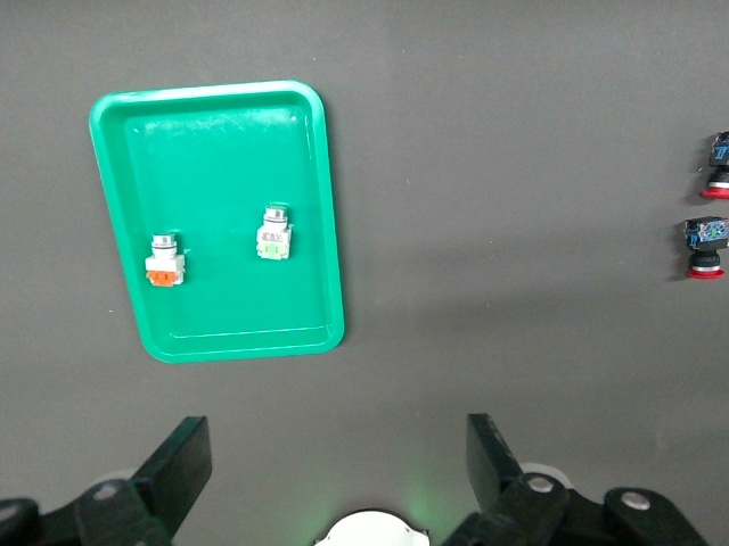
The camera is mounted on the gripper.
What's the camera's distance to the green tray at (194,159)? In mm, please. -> 531 millimeters
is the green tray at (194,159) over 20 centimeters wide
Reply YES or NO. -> YES
